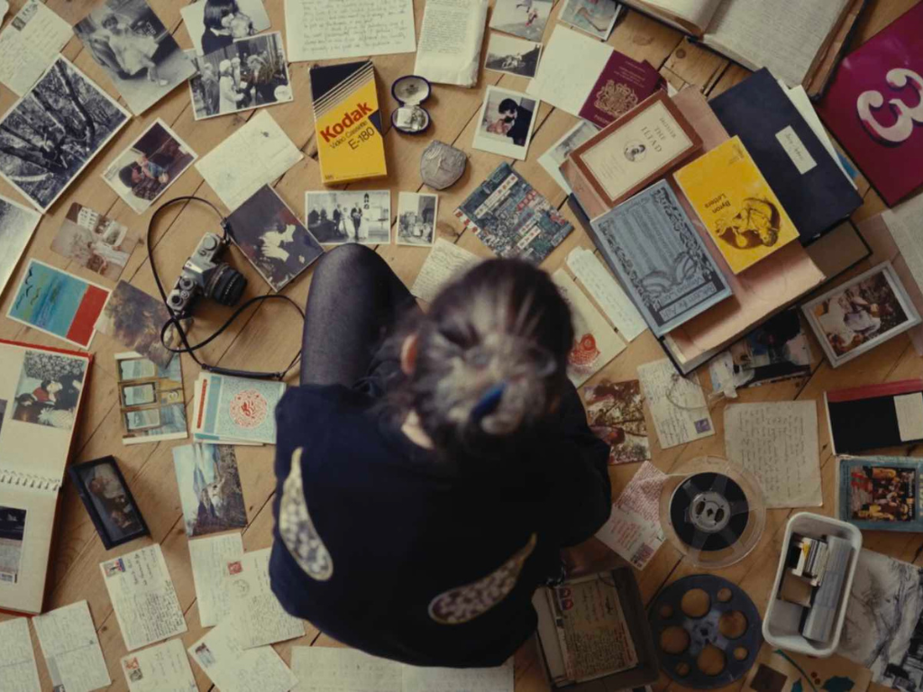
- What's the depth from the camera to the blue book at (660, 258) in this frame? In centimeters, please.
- Somewhere near 165.6 cm.
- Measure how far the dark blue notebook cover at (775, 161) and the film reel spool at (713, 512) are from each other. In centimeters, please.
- Roughly 52.9 cm.
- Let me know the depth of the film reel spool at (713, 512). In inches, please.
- Roughly 67.3 in.
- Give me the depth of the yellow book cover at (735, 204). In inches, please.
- 64.2 in, roughly.
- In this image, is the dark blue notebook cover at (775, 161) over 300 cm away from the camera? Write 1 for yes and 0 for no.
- 0
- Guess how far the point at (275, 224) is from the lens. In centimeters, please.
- Somewhere near 177.8 cm.
